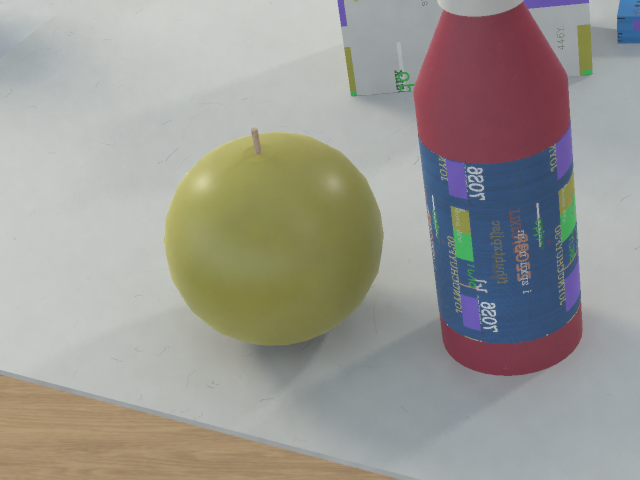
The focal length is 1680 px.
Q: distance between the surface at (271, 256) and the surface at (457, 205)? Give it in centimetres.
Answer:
Roughly 7.1 cm.
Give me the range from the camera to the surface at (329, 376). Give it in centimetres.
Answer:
Roughly 63.0 cm.
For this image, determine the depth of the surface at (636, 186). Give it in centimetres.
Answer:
Roughly 70.8 cm.
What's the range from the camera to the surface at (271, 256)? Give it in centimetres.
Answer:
Roughly 60.2 cm.
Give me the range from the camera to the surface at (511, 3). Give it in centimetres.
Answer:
Roughly 54.7 cm.
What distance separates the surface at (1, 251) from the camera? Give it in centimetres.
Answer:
Roughly 73.2 cm.
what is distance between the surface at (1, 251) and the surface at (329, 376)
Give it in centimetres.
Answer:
Roughly 18.1 cm.
